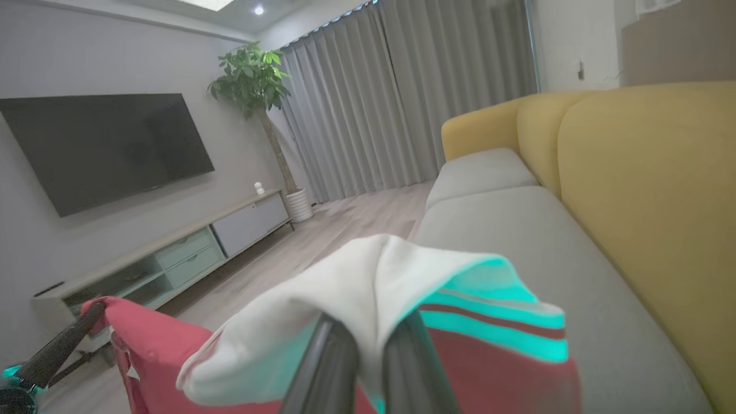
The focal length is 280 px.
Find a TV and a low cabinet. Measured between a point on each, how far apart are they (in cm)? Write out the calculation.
TV: at (103, 149), depth ≈ 185.9 cm
Low cabinet: at (172, 258), depth ≈ 195.7 cm
Gap across the image ≈ 86.2 cm
Depth gap = 195.7 - 185.9 = 9.8 cm
Straight-line distance = √(gap across the image² + depth gap²) = √(86.2² + 9.8²) = 86.8 cm
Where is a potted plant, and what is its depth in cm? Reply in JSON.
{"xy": [252, 80], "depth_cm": 292.0}
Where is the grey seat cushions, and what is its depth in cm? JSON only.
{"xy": [517, 241], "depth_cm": 82.9}
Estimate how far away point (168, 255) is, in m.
1.93
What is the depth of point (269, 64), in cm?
297.0
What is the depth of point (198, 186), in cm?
255.7
